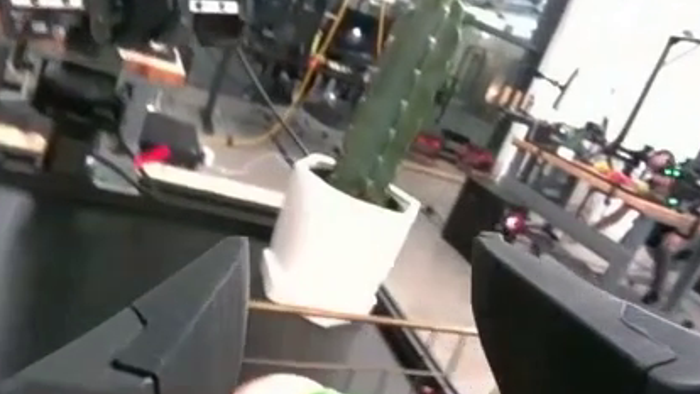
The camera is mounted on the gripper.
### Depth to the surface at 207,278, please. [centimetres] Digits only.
8.4

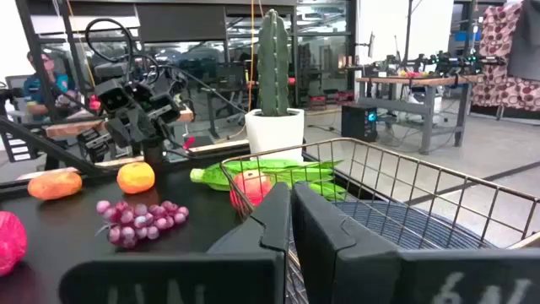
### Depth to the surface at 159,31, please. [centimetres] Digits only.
439.4

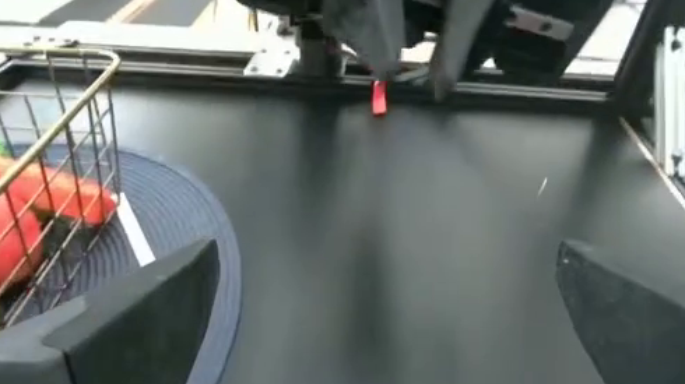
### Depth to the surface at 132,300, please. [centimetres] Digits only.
7.3

